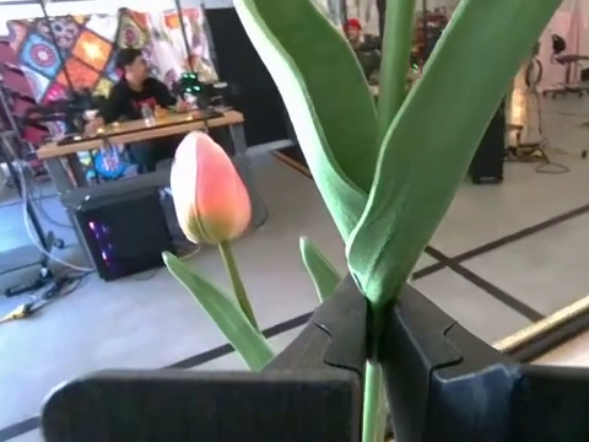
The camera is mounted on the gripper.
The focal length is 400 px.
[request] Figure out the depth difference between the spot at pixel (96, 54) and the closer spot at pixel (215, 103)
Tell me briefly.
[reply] by 0.47 m
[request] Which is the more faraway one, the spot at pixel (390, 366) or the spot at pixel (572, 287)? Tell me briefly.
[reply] The spot at pixel (572, 287), by depth.
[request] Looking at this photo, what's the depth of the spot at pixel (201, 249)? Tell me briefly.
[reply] Roughly 2.90 m from the viewpoint.
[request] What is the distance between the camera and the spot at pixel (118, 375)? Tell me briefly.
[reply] Maybe 0.04 m.
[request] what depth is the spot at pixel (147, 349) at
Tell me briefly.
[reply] Looks like 1.95 m.
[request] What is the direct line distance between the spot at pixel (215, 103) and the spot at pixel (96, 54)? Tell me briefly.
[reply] ~1.28 m
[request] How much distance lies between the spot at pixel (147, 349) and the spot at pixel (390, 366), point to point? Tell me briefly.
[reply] It comes to 2.09 m.
